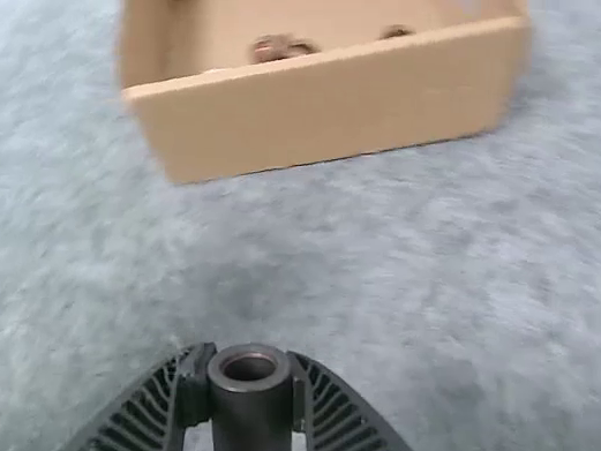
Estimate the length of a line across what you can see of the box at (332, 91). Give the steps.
Physical size ≈ 18.7 cm
Edge pixels: (124, 91), (512, 91)
Apparent size = 512 - 124 = 388 px
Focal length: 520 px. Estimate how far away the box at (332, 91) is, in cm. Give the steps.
Distance = focal length · physical size / apparent size = 520 · 18.7 / 388 = 25.1 cm
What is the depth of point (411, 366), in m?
0.230
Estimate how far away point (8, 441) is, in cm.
23.9
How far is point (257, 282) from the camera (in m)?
0.261
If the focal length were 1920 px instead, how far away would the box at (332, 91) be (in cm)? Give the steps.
Distance = focal length · physical size / apparent size = 1920 · 18.7 / 388 = 92.5 cm
